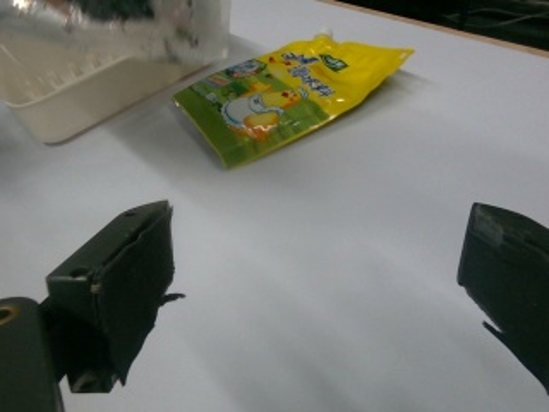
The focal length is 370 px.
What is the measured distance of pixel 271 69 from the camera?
362mm

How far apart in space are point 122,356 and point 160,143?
293 millimetres

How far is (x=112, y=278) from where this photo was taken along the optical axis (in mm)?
67

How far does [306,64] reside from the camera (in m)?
0.36

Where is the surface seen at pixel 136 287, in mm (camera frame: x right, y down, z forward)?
(-28, 16, 76)

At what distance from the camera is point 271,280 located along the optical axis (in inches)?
8.98

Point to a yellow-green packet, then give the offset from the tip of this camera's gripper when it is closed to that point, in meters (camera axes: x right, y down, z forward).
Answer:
[294, 84], offset (0.008, -0.116, 0.226)

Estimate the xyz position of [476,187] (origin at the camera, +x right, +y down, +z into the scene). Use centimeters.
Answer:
(14.0, -1.3, 25.6)

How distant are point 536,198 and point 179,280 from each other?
0.785 ft

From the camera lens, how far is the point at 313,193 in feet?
0.90

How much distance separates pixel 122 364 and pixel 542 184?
0.28 meters

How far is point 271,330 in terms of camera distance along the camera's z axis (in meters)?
0.21

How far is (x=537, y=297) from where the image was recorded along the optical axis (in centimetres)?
6.7

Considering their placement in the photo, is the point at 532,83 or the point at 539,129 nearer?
the point at 539,129

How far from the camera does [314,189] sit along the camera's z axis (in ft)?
0.91

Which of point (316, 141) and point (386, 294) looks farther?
point (316, 141)

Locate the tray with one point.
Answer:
(45, 95)

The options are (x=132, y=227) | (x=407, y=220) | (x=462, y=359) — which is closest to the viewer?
(x=132, y=227)

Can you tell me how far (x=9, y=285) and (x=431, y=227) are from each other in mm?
285
